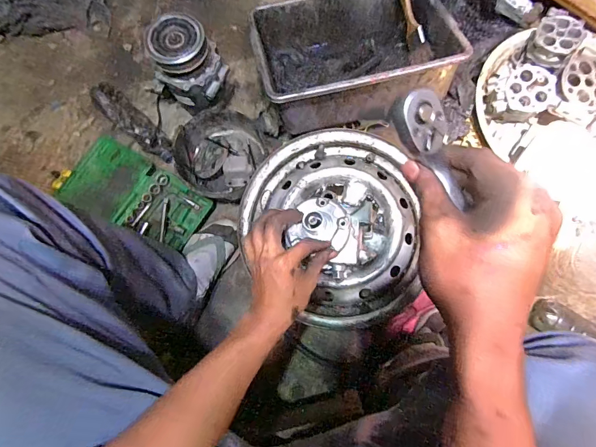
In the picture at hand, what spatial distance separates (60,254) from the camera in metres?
0.382

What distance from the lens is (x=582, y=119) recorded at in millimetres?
700

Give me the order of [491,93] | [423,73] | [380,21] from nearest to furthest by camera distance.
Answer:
[423,73] → [491,93] → [380,21]

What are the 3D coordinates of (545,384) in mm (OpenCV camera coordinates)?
(191, 124, 266)

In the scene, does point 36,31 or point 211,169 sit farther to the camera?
point 36,31

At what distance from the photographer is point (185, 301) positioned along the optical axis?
0.649 metres

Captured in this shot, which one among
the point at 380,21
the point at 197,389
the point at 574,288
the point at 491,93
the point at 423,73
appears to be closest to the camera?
the point at 197,389

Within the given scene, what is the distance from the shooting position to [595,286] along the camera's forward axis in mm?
491

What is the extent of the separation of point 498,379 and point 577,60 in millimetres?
792

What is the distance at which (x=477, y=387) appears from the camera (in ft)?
0.660

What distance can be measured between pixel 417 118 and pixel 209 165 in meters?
0.626

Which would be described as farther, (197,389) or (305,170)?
(305,170)

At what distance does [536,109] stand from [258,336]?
0.711 m

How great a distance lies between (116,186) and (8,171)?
24.4 centimetres

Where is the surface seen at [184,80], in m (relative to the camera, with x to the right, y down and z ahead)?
(-0.226, -0.287, 0.744)

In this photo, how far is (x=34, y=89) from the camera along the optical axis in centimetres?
89.1

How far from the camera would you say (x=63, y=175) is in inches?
33.38

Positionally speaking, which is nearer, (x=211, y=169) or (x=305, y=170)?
(x=305, y=170)

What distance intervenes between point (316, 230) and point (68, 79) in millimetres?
769

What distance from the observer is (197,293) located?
27.37 inches

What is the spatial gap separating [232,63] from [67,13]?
413mm

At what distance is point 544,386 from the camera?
0.266 m

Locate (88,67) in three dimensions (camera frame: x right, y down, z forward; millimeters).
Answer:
(-494, -369, 893)
